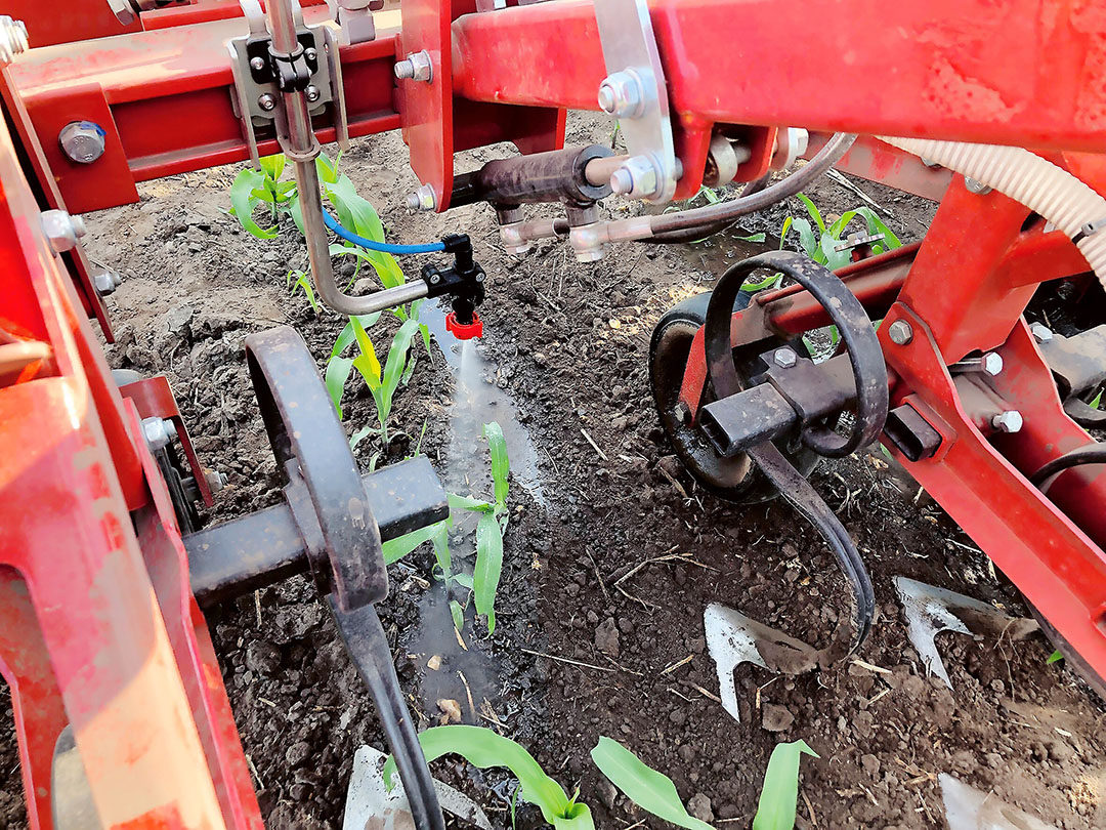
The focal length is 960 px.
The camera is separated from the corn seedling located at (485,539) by 99.6cm.
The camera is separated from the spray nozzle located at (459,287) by 99.7cm.
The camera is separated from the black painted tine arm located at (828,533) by 87.0cm.
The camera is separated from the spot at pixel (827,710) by 98.4cm.
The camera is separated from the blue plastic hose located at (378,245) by 107.1cm.
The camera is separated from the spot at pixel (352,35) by 86.2cm.
